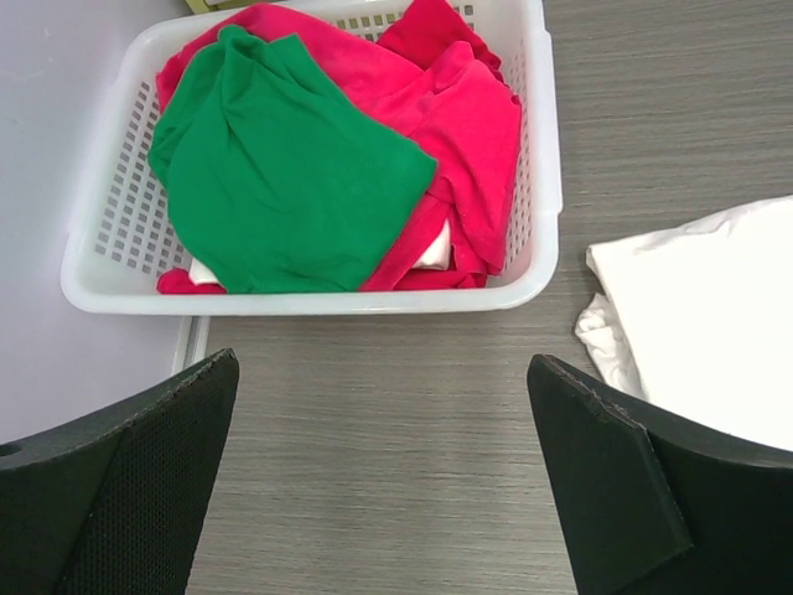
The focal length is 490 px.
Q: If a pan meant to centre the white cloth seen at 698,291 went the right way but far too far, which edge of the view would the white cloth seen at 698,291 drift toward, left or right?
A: left
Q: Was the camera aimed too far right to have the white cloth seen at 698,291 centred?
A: no
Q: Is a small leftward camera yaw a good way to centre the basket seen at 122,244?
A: yes
